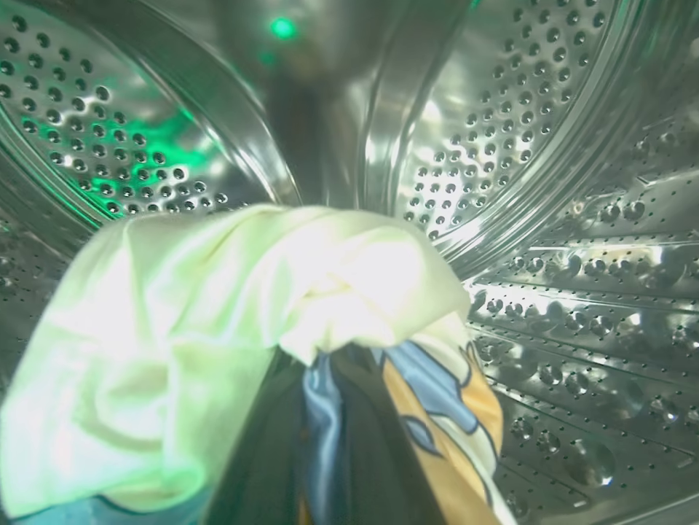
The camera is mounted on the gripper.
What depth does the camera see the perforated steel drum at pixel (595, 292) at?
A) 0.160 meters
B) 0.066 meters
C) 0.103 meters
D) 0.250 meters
D

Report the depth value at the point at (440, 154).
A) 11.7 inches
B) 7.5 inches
A

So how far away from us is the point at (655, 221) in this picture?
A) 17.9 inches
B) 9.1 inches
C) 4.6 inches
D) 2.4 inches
B

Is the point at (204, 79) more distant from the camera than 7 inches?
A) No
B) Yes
B

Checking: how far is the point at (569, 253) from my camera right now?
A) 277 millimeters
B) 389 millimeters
A

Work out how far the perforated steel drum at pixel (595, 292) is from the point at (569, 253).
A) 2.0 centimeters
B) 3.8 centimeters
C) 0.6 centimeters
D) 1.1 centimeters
B

